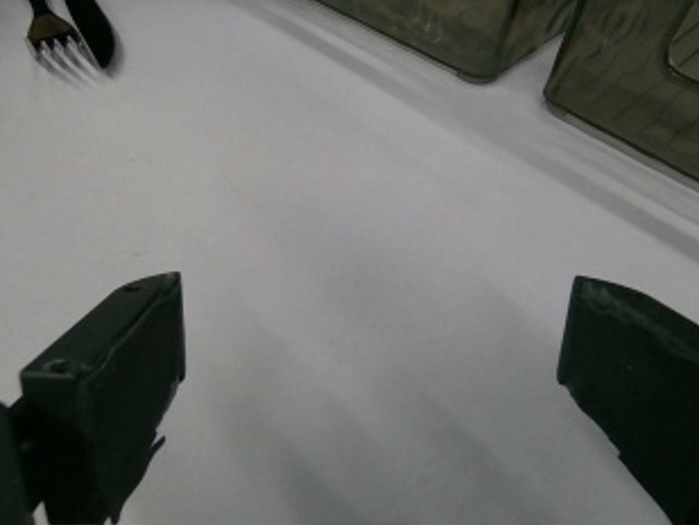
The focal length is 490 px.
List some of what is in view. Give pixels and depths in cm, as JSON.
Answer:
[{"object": "fork", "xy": [53, 35], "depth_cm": 23.4}]

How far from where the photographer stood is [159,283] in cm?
8.2

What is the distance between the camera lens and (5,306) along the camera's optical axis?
14.5 cm

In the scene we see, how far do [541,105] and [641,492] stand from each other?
146mm

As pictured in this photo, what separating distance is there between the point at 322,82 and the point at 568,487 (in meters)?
0.174

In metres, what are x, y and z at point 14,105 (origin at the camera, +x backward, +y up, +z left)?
(-0.205, 0.069, 0.146)

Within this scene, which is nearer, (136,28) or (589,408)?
(589,408)

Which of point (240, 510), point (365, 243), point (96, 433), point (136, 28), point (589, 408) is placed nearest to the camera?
point (96, 433)

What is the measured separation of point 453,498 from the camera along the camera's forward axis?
11.5 cm

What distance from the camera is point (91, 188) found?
175 mm

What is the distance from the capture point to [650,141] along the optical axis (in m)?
0.181

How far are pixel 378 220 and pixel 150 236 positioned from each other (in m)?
0.077

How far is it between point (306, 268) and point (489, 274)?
2.22 inches

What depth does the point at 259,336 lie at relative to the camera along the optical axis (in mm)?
140

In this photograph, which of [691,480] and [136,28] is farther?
[136,28]

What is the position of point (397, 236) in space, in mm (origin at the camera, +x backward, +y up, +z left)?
(-162, 8, -15)

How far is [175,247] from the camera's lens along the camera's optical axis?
0.521ft

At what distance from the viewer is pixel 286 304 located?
0.480 feet
